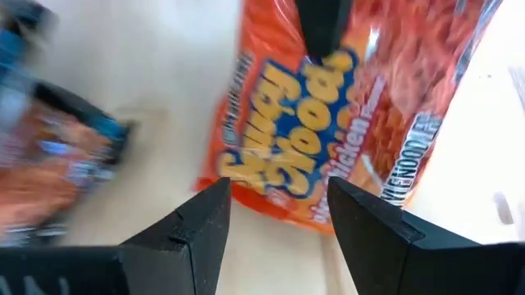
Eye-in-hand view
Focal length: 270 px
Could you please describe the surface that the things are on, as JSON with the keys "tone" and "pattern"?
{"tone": "pale", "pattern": "mostly plain"}
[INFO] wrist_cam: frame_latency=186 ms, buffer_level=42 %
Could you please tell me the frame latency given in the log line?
It is 186 ms.
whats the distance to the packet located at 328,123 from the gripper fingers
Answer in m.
0.038
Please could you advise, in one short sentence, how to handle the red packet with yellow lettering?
Grip it gently by an edge so that the packet isn't crushed or torn.
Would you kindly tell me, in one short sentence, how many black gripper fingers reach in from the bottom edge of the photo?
There are two black gripper fingers at the bottom edge.
